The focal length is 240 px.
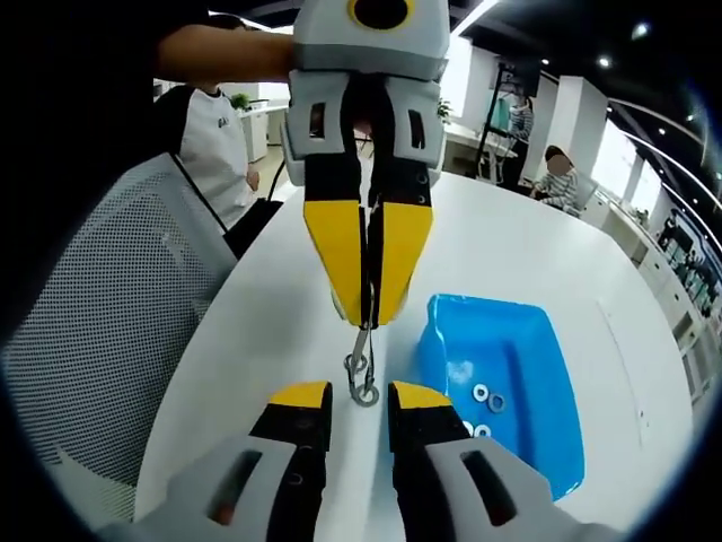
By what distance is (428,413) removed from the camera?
7.6 centimetres

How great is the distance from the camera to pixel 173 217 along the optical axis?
0.184 m

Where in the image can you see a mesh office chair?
(103,340)

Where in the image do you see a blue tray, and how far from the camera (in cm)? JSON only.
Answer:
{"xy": [525, 340], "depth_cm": 18.6}

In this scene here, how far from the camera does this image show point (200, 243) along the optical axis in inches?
8.62

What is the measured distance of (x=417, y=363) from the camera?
0.190 m

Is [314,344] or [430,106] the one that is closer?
[430,106]

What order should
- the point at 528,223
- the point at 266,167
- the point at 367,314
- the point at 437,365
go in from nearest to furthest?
the point at 367,314, the point at 437,365, the point at 528,223, the point at 266,167

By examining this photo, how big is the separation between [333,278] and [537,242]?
0.474 m

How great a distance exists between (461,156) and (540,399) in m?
2.776

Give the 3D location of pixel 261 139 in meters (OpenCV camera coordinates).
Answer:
(-1.442, -1.931, 2.759)

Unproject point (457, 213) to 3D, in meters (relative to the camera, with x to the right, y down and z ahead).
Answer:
(0.176, -0.115, 0.410)

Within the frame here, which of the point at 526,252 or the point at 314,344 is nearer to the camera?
the point at 314,344

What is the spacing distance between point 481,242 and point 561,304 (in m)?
0.165

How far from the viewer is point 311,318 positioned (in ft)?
0.700

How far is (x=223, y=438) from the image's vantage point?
121mm

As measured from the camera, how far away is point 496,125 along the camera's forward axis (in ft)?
4.198

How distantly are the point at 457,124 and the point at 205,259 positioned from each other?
12.324 feet

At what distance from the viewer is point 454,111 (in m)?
3.038
